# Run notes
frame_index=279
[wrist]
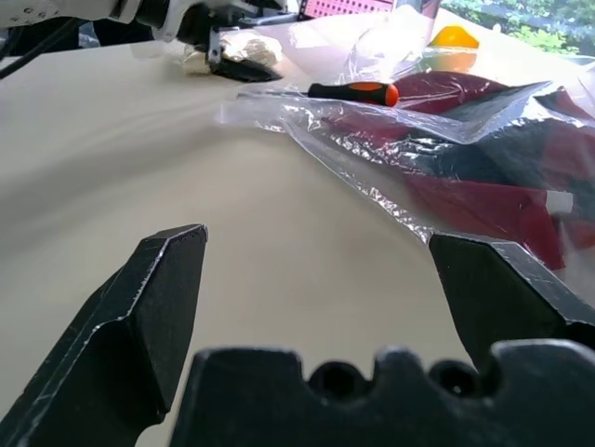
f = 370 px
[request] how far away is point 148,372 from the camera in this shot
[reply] About 2.5 in
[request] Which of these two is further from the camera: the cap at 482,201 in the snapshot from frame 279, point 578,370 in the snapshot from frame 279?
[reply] The cap at 482,201 in the snapshot from frame 279
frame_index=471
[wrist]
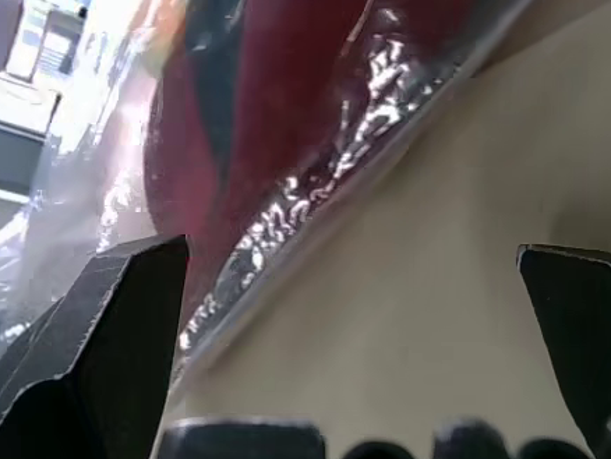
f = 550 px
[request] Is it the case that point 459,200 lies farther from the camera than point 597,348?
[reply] Yes
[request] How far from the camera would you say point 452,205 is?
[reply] About 4.8 in
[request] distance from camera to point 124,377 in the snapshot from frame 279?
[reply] About 2.4 in
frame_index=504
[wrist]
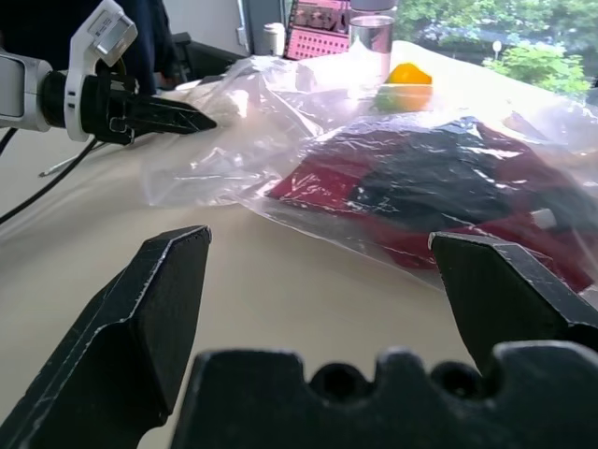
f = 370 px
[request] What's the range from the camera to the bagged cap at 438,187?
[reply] About 9.3 in
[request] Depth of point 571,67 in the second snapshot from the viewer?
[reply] About 4.2 in
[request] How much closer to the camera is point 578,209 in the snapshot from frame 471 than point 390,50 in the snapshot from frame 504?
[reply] 13.6 in
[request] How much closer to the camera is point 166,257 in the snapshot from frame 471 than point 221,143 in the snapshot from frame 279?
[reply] 10.4 in
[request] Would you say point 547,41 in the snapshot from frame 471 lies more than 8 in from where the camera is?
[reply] No
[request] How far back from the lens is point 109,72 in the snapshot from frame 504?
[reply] About 13.6 in
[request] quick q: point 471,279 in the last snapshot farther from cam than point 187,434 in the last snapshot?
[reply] Yes
